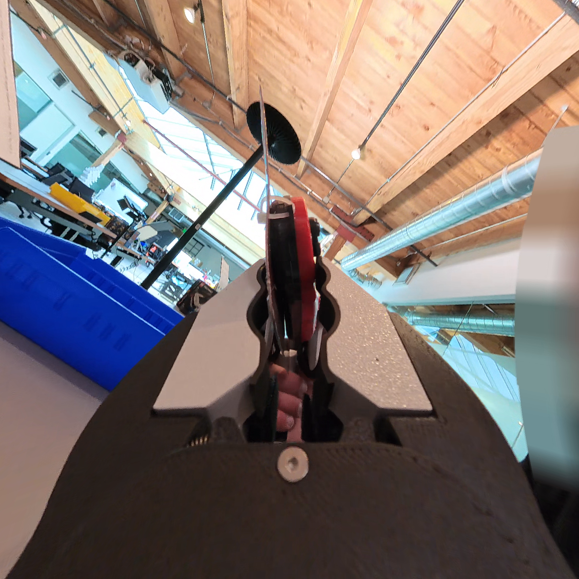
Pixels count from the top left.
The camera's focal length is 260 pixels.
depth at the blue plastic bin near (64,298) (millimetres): 345
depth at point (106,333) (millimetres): 351
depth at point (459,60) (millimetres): 1970
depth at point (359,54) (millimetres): 2395
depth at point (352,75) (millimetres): 2604
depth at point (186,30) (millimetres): 3475
